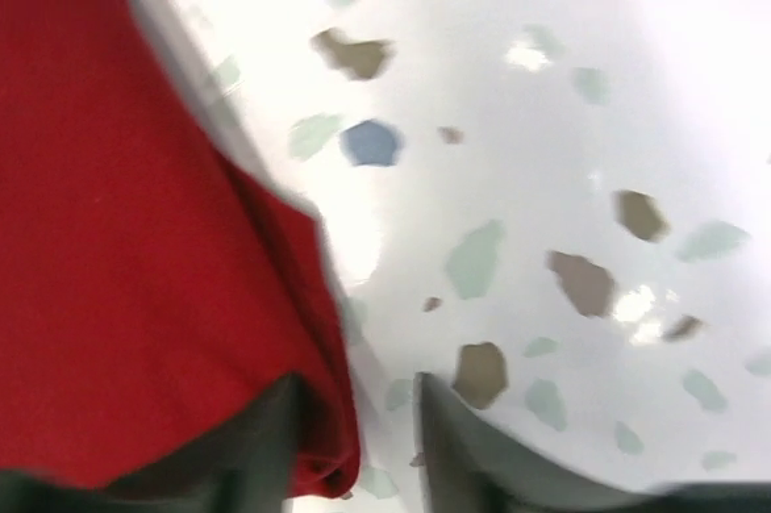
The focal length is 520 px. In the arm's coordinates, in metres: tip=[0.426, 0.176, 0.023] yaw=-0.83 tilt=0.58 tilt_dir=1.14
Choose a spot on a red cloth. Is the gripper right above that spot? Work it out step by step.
Red cloth: pixel (123, 288)
Spot straight below the gripper: (364, 370)
Gap right in the image ≈ -0.077 m
Gap up in the image ≈ 0.023 m
Image right, in the arm's axes = (cos(yaw), sin(yaw)) = (cos(-0.83), sin(-0.83)) = (0.675, -0.738)
Image up, in the arm's axes = (-sin(yaw), cos(yaw)) = (0.738, 0.675)
Move = gap right × image right + gap up × image up = -0.077 × (0.675, -0.738) + 0.023 × (0.738, 0.675) = (-0.035, 0.072) m
Target = tip + move = (0.426, 0.176) + (-0.035, 0.072) = (0.391, 0.248) m
Distance to move = √((-0.035)² + 0.072²) = 0.080 m
Lined up (within 0.02 m)? 0.080 ≥ 0.02, so no
